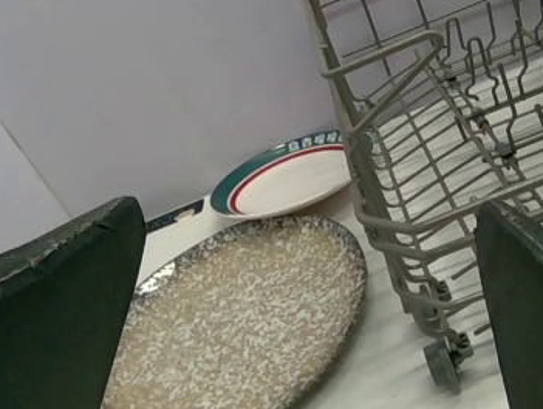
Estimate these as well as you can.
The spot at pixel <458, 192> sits 55.2 centimetres from the camera.
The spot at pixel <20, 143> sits 76.5 centimetres from the camera.
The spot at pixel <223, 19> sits 69.5 centimetres from the camera.
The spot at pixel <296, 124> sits 77.1 centimetres from the camera.
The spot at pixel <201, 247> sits 67.1 centimetres from the camera.
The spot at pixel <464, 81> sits 70.5 centimetres from the camera.
